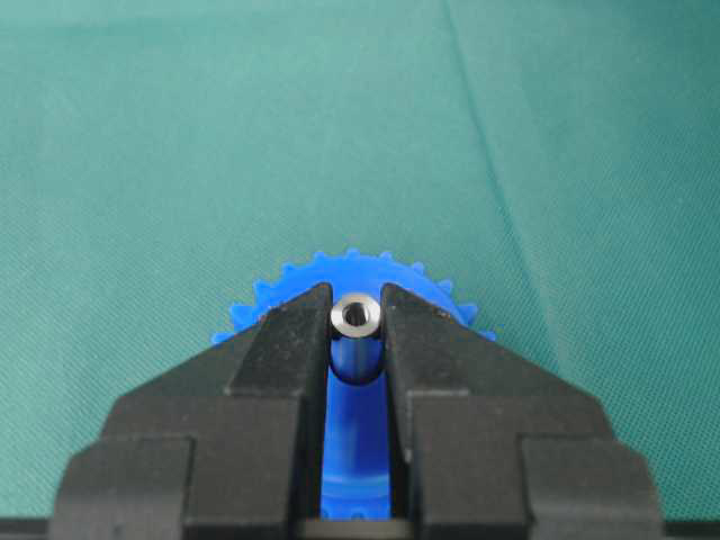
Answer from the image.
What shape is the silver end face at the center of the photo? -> It is a round ring with a hole in the middle.
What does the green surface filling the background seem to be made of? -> Woven fabric
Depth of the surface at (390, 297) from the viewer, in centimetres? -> ~14.0 cm
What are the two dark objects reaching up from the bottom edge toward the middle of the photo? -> Gripper fingers
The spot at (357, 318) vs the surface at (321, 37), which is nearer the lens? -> The spot at (357, 318)
